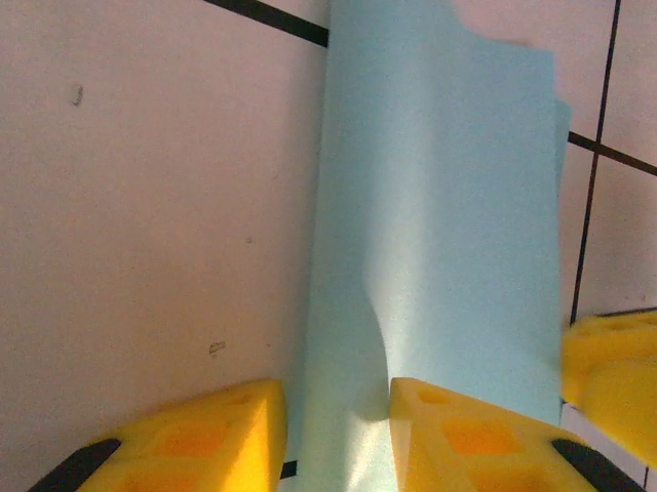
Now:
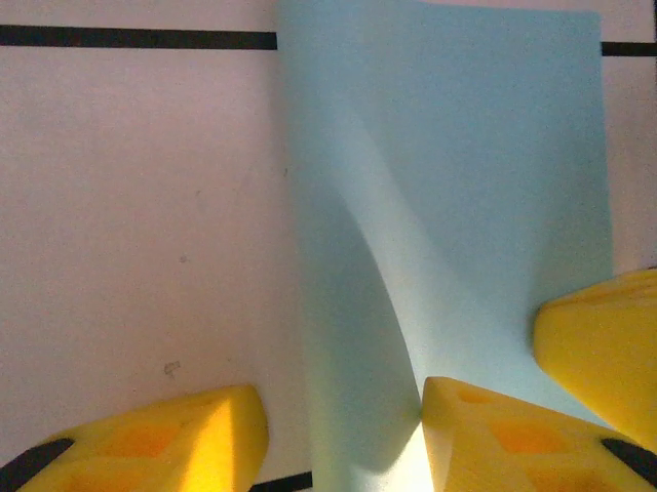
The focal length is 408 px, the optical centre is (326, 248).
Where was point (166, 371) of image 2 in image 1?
[211, 351]
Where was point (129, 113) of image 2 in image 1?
[227, 101]
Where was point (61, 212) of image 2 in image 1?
[144, 181]
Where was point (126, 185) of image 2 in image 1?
[210, 168]
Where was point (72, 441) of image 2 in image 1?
on the gripper
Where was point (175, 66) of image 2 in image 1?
[275, 69]
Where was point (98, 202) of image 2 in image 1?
[181, 178]
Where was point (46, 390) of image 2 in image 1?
[92, 358]
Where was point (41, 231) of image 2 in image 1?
[120, 195]
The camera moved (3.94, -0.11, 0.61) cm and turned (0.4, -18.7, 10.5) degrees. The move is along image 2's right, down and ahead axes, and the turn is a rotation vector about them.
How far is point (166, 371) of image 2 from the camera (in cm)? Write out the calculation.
In image 1: (211, 351)
Lens distortion: small
Corrected for the turn = (211, 351) rotated by (-0.4, 18.7, -10.5) degrees = (366, 358)
Parallax in x = 366 - 166 = 200 px
Pixels from centre = 366 - 326 = 40 px
Depth = (focal length * move right - pixels from centre * move ahead) / parallax = (408 * 3.94 - 40 * 0.61) / 200 = (1607.52 - 24.4) / 200 = 1583.12 / 200 = 7.9 cm
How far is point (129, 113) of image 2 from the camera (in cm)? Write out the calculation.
In image 1: (227, 101)
Lens distortion: small
Corrected for the turn = (227, 101) rotated by (-0.4, 18.7, -10.5) degrees = (338, 117)
Parallax in x = 338 - 129 = 209 px
Pixels from centre = 338 - 326 = 12 px
Depth = (focal length * move right - pixels from centre * move ahead) / parallax = (408 * 3.94 - 12 * 0.61) / 209 = (1607.52 - 7.32) / 209 = 1600.2 / 209 = 7.7 cm
